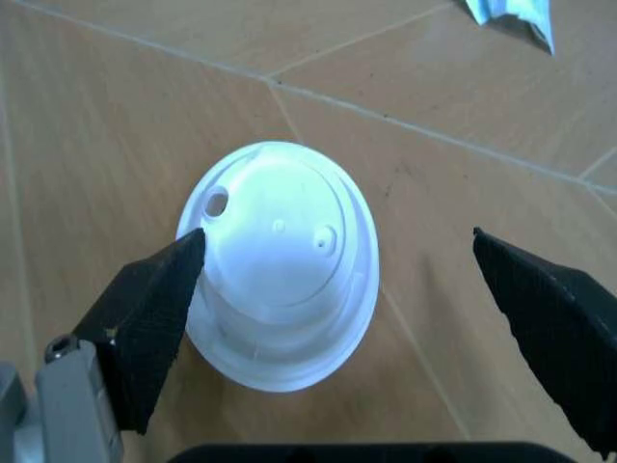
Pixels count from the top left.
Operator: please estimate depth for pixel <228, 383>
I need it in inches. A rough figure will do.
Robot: 5 in.
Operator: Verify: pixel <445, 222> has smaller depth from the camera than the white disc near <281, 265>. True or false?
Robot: False.
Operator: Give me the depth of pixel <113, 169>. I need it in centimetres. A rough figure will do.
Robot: 17 cm.
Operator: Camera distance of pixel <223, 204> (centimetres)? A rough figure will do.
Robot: 16 cm.
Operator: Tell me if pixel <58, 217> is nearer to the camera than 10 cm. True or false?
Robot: False.
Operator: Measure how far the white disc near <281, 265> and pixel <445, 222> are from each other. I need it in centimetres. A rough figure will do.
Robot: 10 cm.
